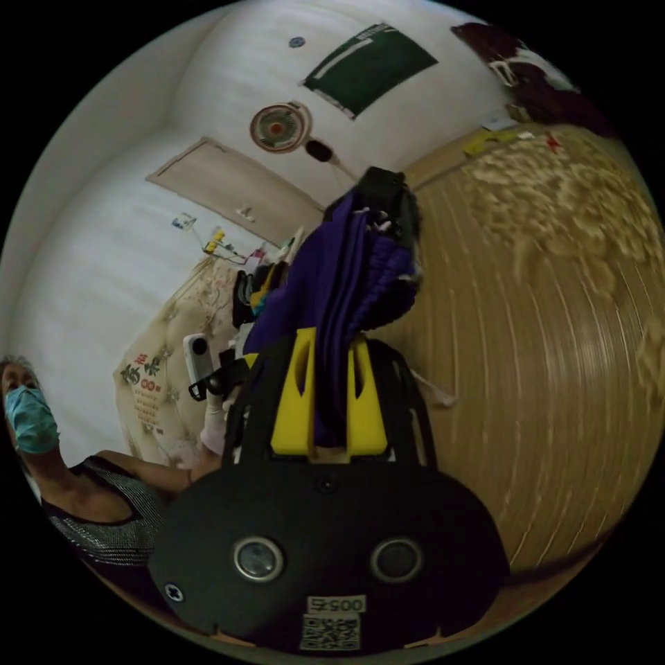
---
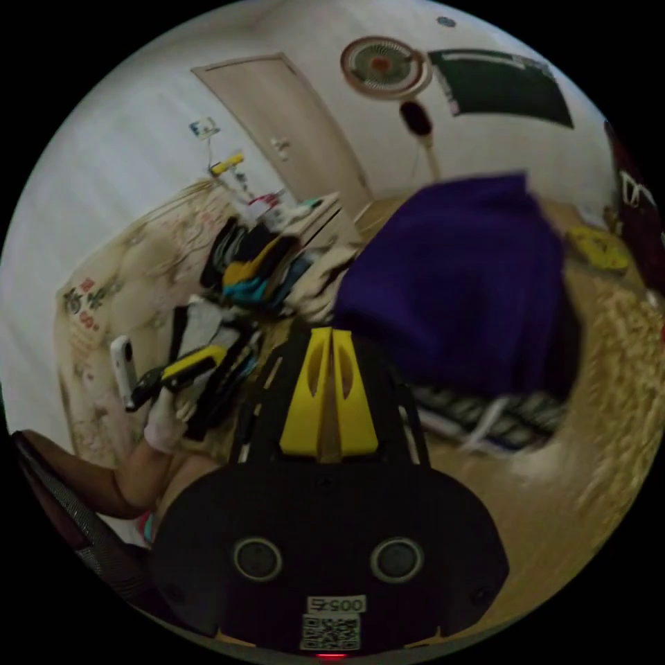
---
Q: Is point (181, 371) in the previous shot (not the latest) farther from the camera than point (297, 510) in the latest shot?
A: yes
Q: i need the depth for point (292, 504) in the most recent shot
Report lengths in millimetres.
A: about 39 mm
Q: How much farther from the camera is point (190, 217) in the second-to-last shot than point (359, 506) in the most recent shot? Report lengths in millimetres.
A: 1165 mm
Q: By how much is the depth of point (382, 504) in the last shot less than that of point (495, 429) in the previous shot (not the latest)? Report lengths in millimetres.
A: 160 mm
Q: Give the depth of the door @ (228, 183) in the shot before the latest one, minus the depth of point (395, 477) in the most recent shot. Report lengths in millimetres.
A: 1365 mm
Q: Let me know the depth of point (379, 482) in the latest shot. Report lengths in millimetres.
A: about 45 mm
